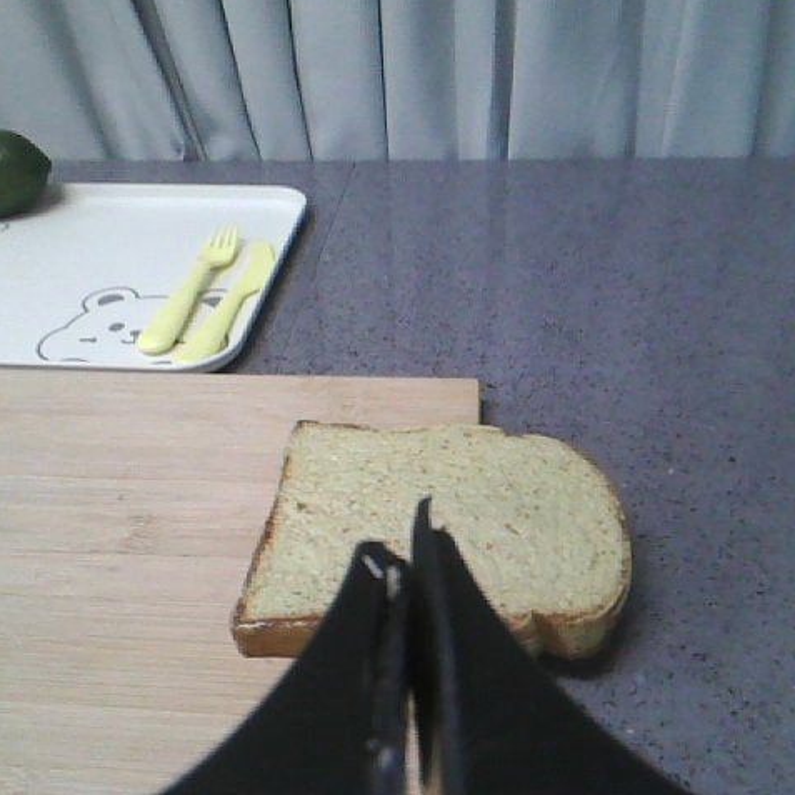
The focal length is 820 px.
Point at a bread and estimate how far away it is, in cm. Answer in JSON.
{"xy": [532, 512], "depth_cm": 32.7}
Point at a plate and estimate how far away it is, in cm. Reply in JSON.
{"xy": [50, 287], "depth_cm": 56.0}
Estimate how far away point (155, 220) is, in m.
0.646
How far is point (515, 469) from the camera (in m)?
0.347
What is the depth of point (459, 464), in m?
0.353
